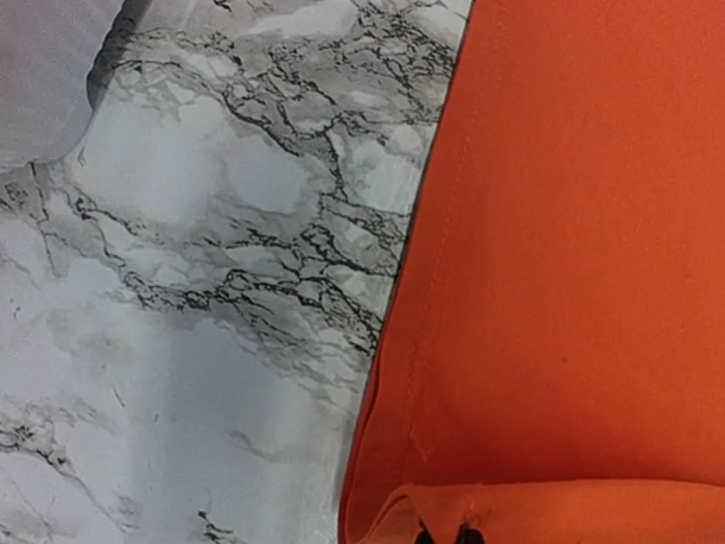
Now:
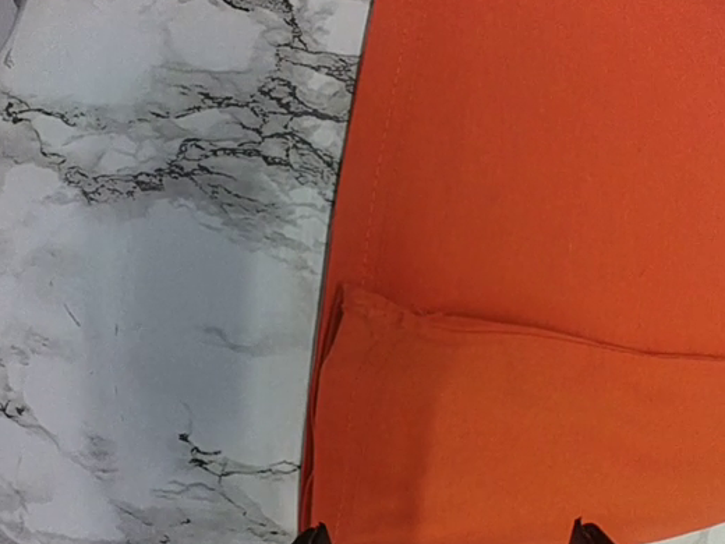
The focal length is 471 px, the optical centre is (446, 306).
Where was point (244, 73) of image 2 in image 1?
[289, 216]
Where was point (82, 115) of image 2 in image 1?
[144, 227]
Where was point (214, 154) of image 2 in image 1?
[256, 287]
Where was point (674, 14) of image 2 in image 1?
[703, 173]
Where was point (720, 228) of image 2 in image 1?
[720, 384]
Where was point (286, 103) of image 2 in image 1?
[324, 251]
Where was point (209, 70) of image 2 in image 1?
[259, 208]
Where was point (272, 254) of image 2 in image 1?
[298, 382]
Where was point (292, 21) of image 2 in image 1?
[336, 171]
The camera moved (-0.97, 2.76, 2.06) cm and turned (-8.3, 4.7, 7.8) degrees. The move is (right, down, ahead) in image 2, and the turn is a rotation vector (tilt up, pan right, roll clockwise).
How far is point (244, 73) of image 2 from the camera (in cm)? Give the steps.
Same point in image 1: (289, 216)
Lens distortion: too large to triangulate
Depth ≈ 12.4 cm
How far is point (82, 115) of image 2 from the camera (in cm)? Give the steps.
Same point in image 1: (144, 227)
Lens distortion: too large to triangulate
Depth ≈ 10.9 cm
